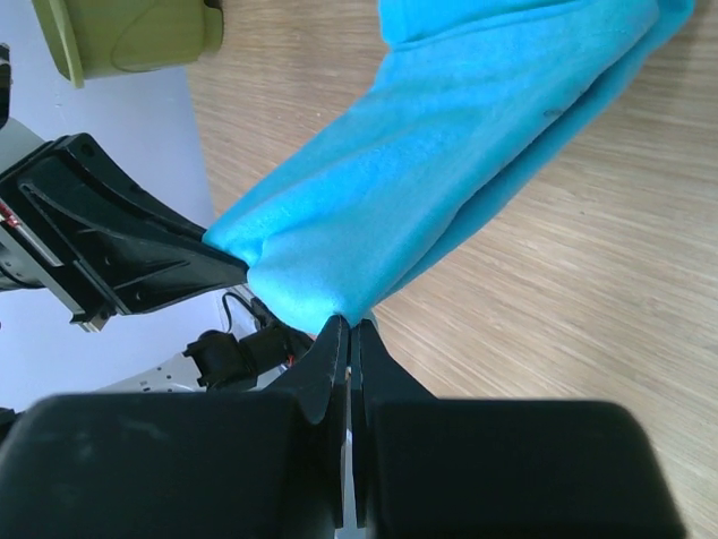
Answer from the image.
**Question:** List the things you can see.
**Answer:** Blue cloth, black grippers, green container, wood-grain surface

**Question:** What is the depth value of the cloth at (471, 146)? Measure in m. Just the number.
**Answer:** 0.20

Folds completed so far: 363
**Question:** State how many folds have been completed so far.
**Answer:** 363 folds

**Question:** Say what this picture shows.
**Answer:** Black robot grippers hold a blue cloth above a wood-grain surface, with a green container near the corner.

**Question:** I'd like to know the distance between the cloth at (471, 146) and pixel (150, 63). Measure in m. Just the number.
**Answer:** 0.45

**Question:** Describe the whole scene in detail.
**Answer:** A bright blue cloth is held up by black robot grippers over a surface with a light wood grain. One gripper reaches in from the left, and the camera's own black gripper is at the bottom of the view. A green plastic container is partly visible at the top left, next to a pale white area.

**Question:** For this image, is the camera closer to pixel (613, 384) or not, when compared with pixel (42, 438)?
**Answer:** No.

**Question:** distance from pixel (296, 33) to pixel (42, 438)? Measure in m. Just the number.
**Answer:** 0.45

